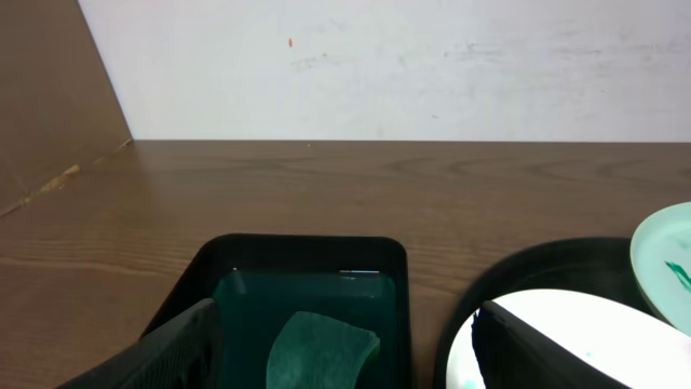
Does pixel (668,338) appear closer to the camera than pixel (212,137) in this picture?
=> Yes
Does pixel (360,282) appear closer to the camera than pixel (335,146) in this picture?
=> Yes
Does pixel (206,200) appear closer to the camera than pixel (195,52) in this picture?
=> Yes
